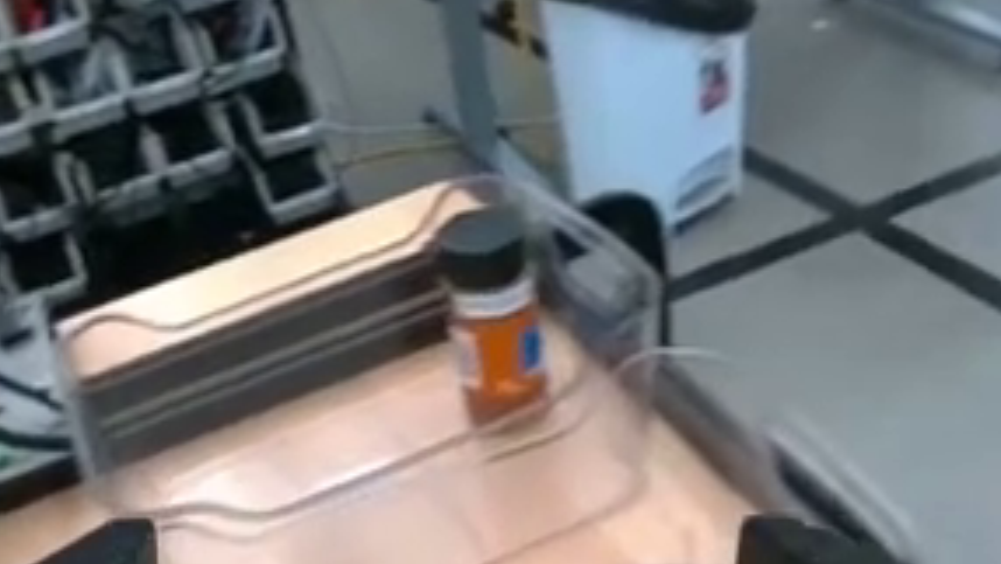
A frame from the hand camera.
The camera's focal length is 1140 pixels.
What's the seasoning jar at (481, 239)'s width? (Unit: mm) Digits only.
45
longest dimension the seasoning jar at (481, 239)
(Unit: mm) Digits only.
108
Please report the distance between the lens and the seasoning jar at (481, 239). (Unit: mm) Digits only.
551
